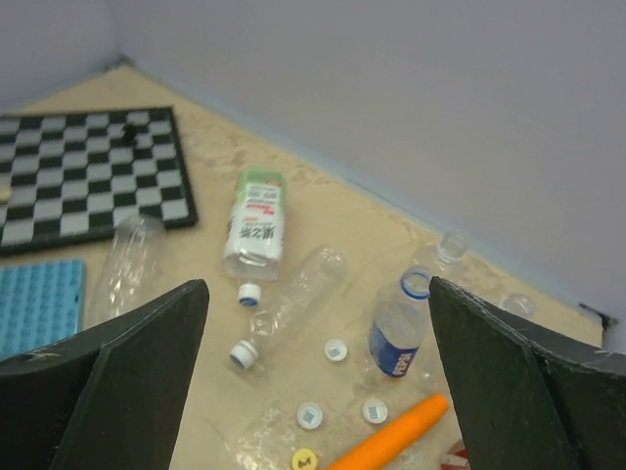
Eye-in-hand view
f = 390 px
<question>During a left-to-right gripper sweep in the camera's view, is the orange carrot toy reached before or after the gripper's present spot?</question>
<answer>After</answer>
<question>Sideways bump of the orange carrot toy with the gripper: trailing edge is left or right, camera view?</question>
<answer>Left</answer>
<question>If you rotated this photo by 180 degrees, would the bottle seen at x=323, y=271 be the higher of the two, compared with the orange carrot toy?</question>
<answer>No</answer>
